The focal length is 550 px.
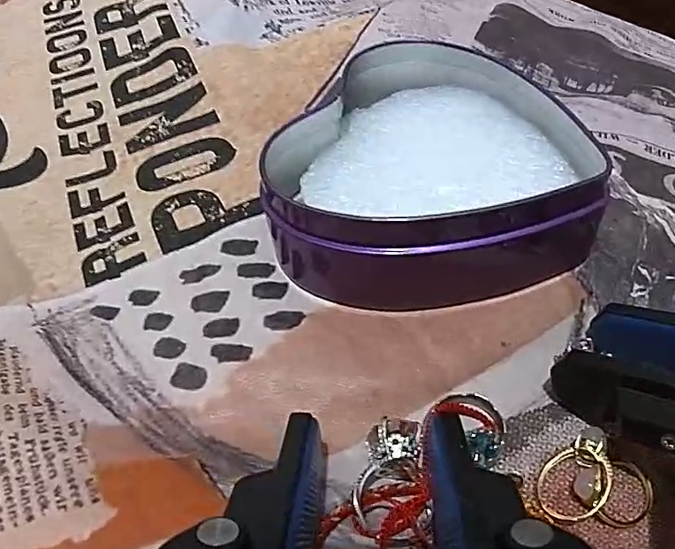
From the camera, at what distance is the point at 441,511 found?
0.094m

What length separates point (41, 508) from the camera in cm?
9.7

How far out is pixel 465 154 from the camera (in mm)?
164

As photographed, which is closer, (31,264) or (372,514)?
(372,514)

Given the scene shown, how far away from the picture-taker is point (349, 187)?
159 mm

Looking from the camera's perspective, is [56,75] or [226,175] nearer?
[226,175]

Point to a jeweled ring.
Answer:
(394,442)

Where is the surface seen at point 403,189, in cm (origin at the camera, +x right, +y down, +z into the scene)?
(1.9, -2.5, 15.8)

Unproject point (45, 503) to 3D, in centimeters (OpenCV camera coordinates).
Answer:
(-6.4, 4.8, 9.8)

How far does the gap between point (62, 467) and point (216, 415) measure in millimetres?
43

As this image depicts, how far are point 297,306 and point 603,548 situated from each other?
0.352 feet

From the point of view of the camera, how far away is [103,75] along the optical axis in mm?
237

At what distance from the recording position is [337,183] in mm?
161

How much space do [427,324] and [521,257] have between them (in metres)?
0.032

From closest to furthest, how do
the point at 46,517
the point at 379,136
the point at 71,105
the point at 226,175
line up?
the point at 46,517 < the point at 379,136 < the point at 226,175 < the point at 71,105

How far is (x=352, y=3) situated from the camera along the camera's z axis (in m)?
0.297

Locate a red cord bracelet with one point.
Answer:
(388,515)

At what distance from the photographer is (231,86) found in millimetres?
229

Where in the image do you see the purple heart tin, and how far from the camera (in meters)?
(432, 250), 0.137 meters

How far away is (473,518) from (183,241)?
134mm
